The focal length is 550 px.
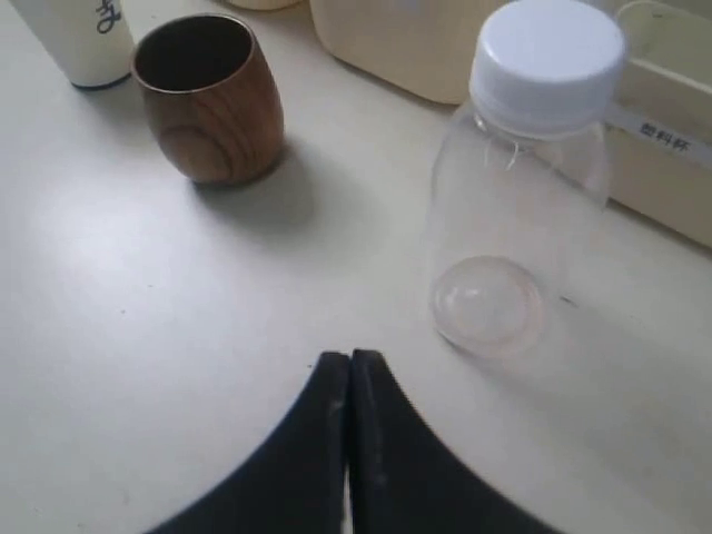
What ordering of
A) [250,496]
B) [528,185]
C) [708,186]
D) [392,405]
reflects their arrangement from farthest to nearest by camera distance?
1. [708,186]
2. [528,185]
3. [392,405]
4. [250,496]

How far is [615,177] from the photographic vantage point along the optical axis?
0.285 meters

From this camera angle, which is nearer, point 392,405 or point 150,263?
point 392,405

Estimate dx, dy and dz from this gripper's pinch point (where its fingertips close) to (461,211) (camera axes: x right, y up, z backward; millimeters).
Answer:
(39, 43, -76)

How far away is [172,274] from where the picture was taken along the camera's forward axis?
0.301m

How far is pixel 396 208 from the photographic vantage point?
1.032 feet

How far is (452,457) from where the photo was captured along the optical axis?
0.078m

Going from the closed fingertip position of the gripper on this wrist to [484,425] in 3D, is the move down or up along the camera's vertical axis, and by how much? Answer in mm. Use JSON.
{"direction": "down", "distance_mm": 48}

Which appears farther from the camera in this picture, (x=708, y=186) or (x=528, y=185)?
(x=708, y=186)

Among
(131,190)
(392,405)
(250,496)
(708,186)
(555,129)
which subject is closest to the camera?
(250,496)

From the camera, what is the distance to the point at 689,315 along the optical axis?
26.5 centimetres

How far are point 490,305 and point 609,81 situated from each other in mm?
127

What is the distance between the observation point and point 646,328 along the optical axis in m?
0.263

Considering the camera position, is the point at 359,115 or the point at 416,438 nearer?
the point at 416,438

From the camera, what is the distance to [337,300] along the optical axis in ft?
0.929

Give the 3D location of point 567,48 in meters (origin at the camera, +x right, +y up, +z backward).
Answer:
(0.057, 0.052, -0.148)

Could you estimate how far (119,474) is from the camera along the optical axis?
24.3 cm

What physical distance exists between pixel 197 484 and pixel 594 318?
19.8 centimetres

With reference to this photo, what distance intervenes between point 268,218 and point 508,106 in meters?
0.191

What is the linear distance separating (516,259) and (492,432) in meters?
0.082

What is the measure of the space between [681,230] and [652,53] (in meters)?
0.099

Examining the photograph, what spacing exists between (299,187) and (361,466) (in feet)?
0.845

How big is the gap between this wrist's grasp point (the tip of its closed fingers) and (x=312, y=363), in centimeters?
14.8

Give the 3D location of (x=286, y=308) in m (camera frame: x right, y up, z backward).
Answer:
(-0.035, -0.034, -0.283)

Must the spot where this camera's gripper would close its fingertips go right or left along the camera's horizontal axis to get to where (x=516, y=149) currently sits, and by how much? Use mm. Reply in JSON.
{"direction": "right", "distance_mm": 49}

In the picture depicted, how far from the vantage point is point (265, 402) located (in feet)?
0.838

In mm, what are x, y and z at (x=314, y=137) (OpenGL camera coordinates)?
(-26, 68, -354)
